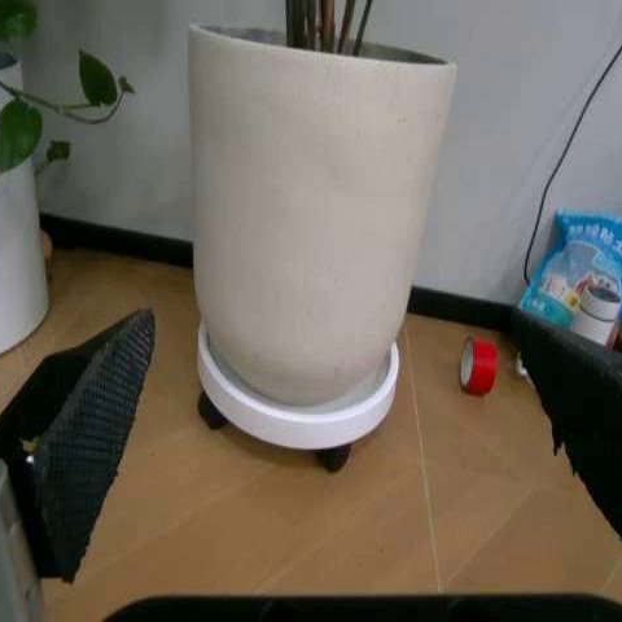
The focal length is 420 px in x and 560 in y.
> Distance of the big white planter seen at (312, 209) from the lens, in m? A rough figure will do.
0.54 meters
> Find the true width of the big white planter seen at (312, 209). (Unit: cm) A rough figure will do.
35 centimeters
